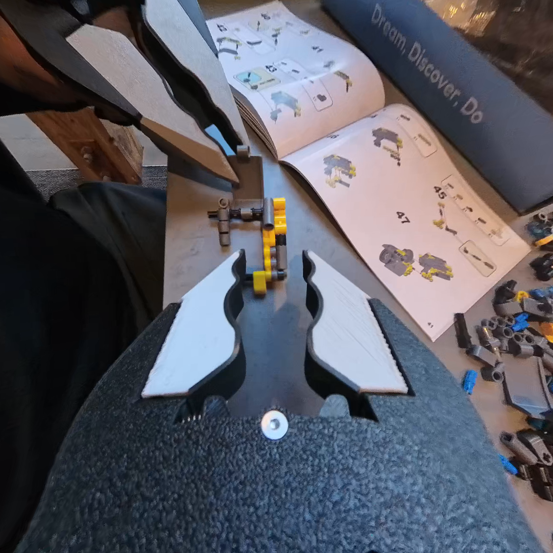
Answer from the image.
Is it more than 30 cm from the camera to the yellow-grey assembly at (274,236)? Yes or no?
No
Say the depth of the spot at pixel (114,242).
Approx. 26.2 cm
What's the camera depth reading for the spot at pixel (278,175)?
Approx. 19.3 cm
